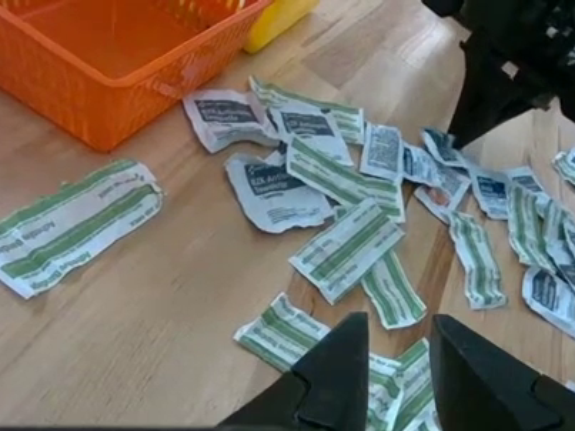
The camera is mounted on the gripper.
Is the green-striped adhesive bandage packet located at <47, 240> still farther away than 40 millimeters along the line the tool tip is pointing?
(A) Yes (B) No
(A) Yes
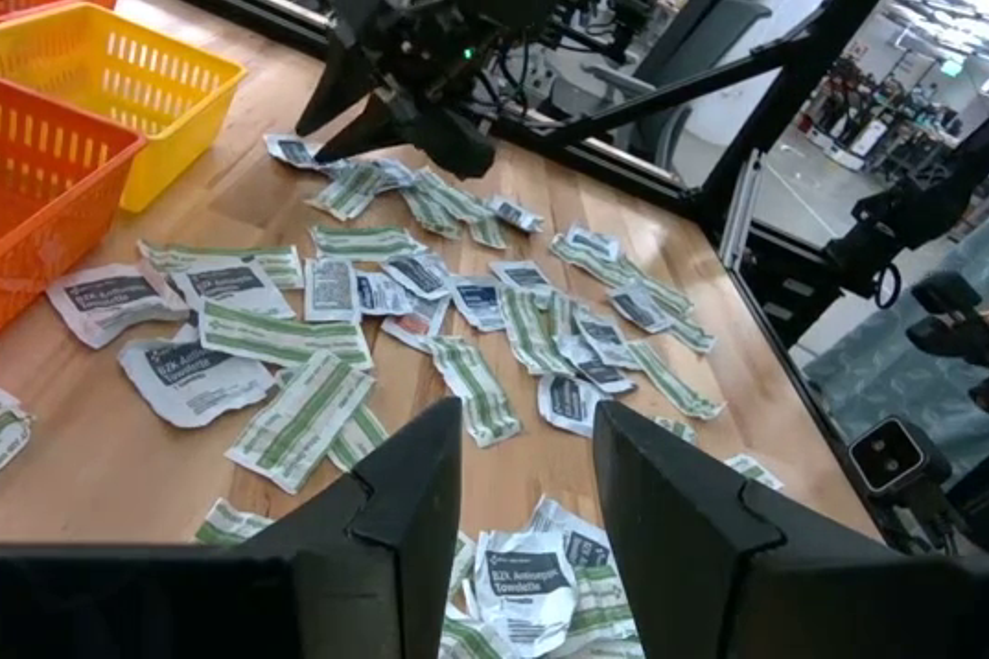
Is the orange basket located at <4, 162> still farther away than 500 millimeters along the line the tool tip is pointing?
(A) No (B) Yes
(A) No
